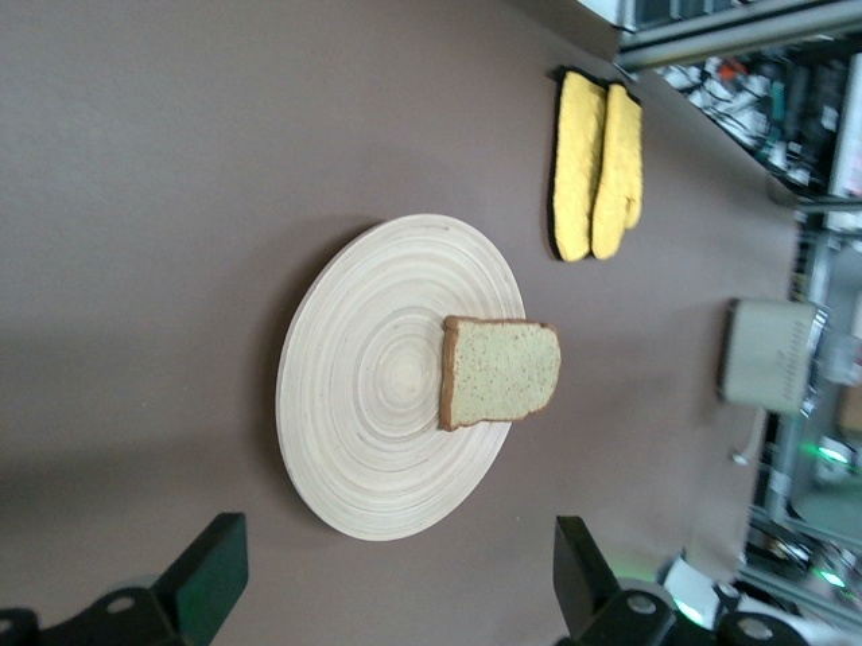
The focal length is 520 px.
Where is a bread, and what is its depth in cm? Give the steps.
Pixel: (501, 364)
Edge pixels: (498, 420), (503, 319)
Size in the image = √((503 − 498)² + (420 − 319)²) = 101 px
True size ≈ 10.7 cm
Distance from the camera = focal length × true size ÷ size in the image = 520 × 10.7 ÷ 101 = 55.1 cm
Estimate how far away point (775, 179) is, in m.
1.314
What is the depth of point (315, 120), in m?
0.409
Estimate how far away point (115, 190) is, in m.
0.320
